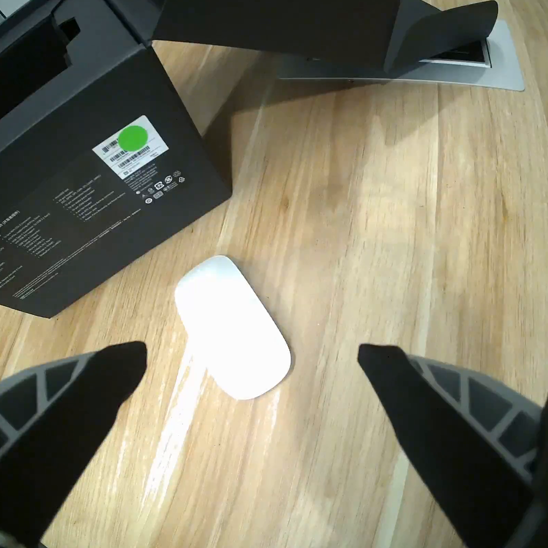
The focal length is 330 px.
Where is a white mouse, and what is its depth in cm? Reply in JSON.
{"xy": [234, 335], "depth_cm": 24.4}
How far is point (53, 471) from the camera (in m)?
0.065
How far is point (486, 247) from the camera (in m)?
0.227
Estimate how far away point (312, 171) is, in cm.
29.0
